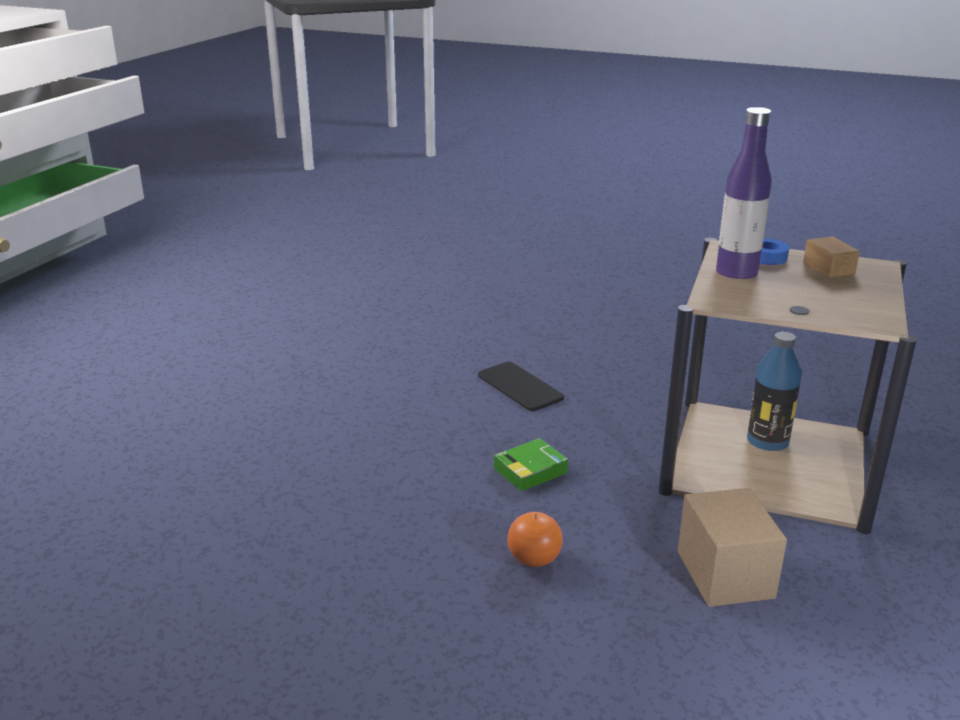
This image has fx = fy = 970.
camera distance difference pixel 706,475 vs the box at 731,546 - 0.28 m
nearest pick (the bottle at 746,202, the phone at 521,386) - the bottle
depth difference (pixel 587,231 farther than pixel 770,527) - 1.19 m
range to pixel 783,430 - 1.50 m
